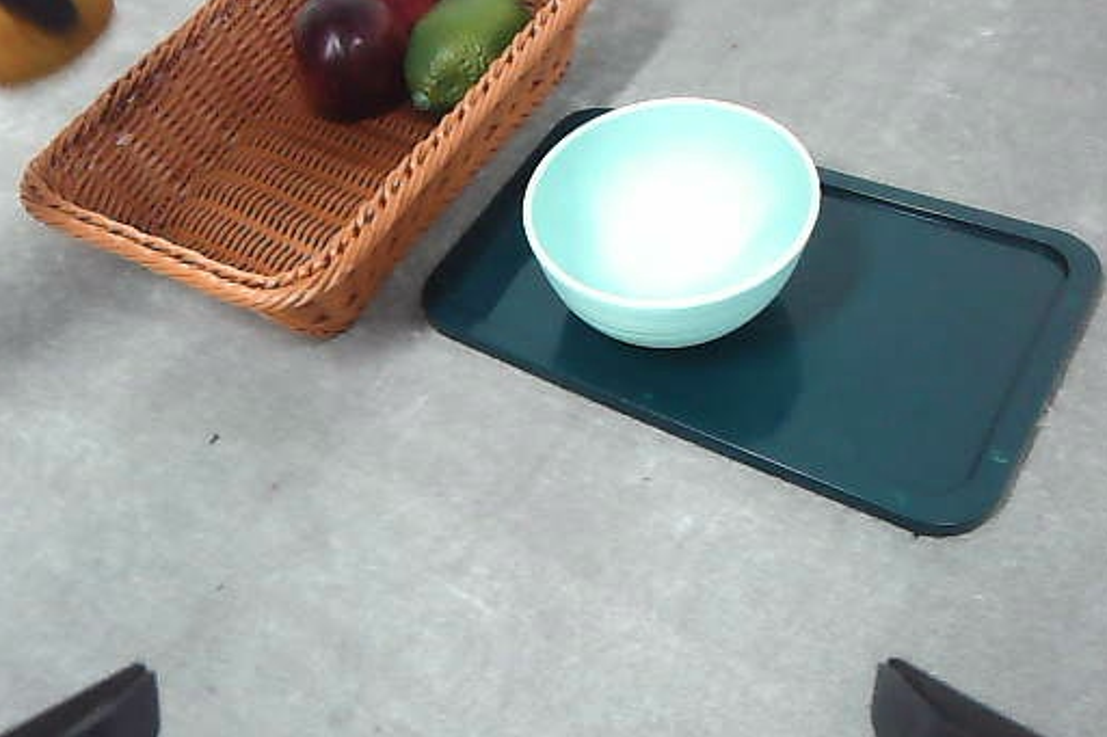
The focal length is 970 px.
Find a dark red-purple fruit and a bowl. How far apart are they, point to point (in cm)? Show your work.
Dark red-purple fruit: at (347, 55), depth ≈ 49.1 cm
Bowl: at (671, 217), depth ≈ 45.0 cm
Gap in the image plane ≈ 18.1 cm
Depth gap = 49.1 - 45.0 = 4.1 cm
Straight-line distance = sqrt(gap in the image plane^2 + depth gap^2) = sqrt(18.1^2 + 4.1^2) = 18.6 cm
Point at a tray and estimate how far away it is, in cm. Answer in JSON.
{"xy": [930, 355], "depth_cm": 40.3}
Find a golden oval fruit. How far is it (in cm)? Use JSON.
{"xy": [1, 18], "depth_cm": 30.6}
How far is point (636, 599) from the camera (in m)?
0.37
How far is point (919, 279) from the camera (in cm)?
42.6
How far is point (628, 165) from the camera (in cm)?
44.3
